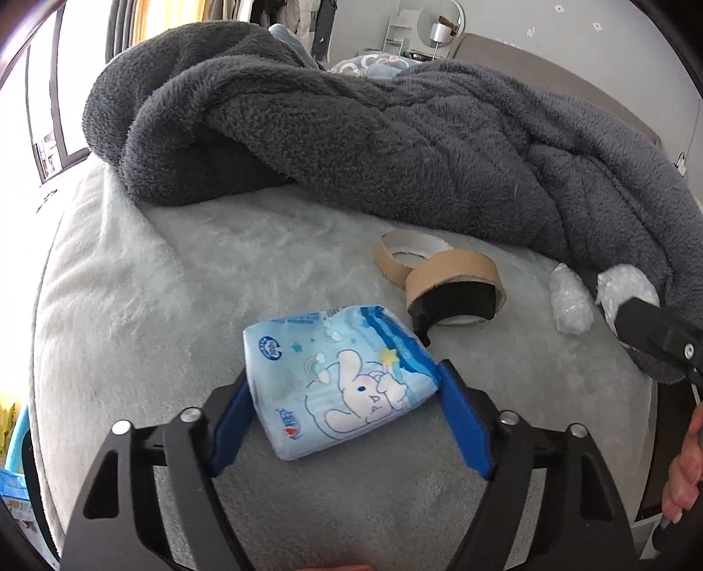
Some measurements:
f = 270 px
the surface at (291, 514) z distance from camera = 7 centimeters
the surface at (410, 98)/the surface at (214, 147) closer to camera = The surface at (214, 147)
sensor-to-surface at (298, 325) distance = 11 centimeters
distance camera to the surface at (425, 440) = 10 centimeters
